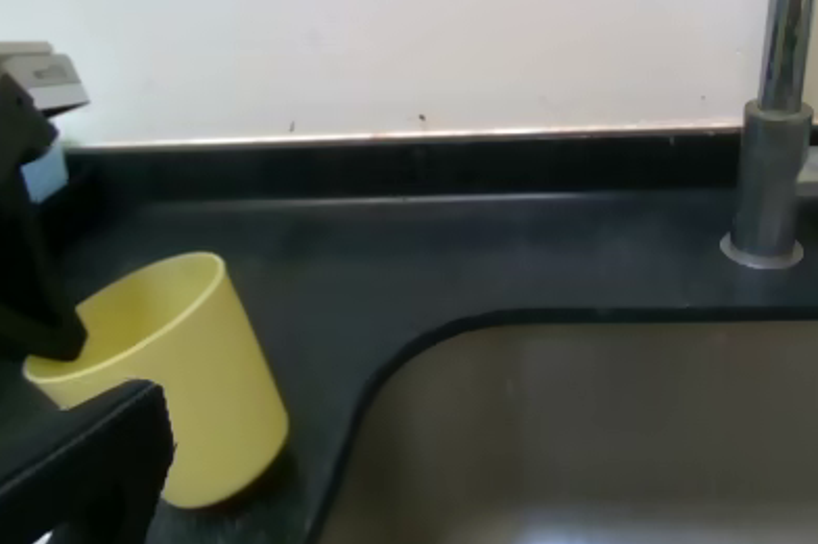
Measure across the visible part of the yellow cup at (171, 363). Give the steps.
True size ~ 10.0 cm
Edges: (96, 292), (274, 462)
Size in the image = sqrt((274 - 96)**2 + (462 - 292)**2) = 246 px
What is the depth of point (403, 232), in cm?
46.9
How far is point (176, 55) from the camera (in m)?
0.500
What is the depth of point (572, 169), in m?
0.495
